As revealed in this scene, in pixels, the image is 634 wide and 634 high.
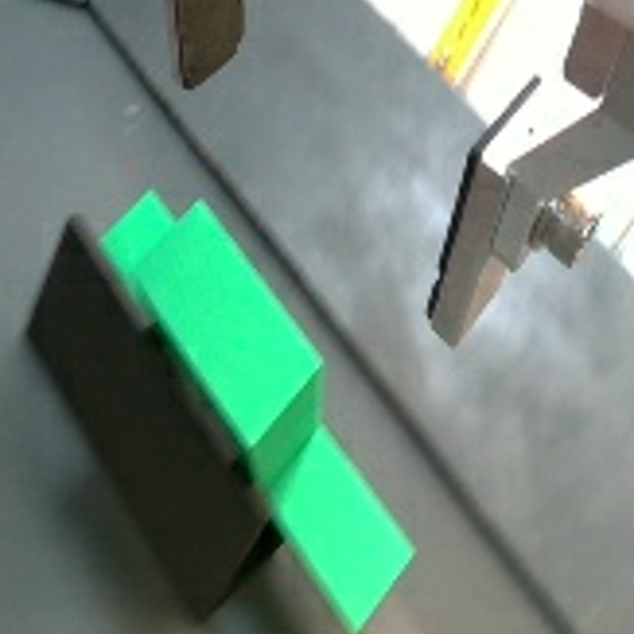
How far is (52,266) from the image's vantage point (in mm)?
241

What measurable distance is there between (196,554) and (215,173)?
1.005ft

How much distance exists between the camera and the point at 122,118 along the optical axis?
0.443 metres

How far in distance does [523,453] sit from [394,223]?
15.5 centimetres

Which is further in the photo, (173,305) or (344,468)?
(344,468)

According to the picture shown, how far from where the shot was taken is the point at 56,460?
0.225m

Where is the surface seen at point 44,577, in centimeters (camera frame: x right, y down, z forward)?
(-8.9, 6.4, 19.5)

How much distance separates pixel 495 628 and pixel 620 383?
177mm

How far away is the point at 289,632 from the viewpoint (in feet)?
0.822

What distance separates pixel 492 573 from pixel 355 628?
19.4 cm

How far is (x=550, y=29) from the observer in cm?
57.2

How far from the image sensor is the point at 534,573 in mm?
400

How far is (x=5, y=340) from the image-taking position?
0.802 feet

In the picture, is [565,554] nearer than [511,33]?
Yes

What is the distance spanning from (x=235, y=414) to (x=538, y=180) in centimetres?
10.9

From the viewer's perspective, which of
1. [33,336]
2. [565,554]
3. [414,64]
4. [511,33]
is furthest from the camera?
[511,33]

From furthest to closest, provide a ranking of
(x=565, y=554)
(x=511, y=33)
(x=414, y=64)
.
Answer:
(x=511, y=33)
(x=414, y=64)
(x=565, y=554)

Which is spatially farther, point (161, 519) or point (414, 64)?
point (414, 64)

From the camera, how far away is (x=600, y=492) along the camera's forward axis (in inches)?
16.48

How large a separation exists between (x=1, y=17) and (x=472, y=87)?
0.412 metres

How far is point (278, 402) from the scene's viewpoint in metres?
0.184

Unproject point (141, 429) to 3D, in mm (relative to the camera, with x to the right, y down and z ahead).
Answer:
(-66, 32, 226)

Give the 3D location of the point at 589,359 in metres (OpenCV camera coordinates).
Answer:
(0.195, 0.023, 0.449)
